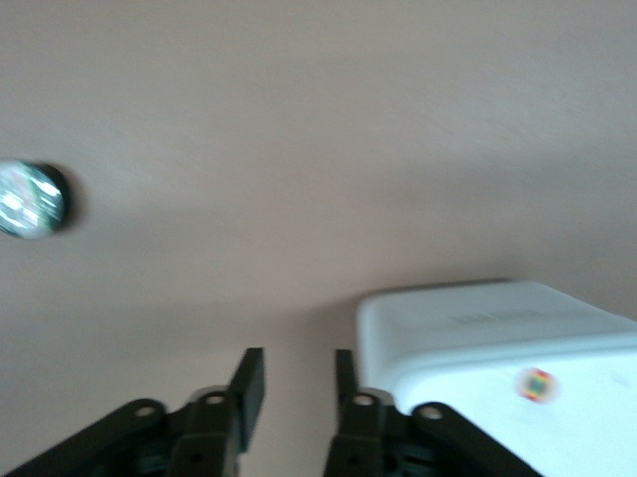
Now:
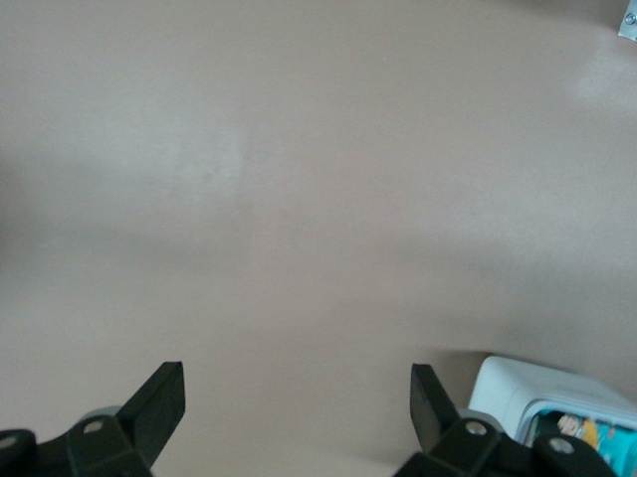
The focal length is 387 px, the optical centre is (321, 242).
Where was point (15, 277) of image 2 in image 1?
out of view
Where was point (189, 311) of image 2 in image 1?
out of view
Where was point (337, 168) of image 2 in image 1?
[29, 85]
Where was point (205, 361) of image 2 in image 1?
out of view
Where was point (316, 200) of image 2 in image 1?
[19, 149]
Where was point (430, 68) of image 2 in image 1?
out of view
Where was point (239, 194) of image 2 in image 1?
out of view
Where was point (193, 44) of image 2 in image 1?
out of view
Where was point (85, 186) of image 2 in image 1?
out of view
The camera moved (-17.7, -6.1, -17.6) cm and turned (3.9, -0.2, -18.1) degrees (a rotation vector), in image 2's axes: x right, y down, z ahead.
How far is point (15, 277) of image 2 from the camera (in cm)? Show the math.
Match in image 1: out of view, so can't triangulate
Depth by eye ≈ 47.1 cm
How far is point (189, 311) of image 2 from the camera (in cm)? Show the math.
Match in image 1: out of view, so can't triangulate
Depth by eye ≈ 47.1 cm
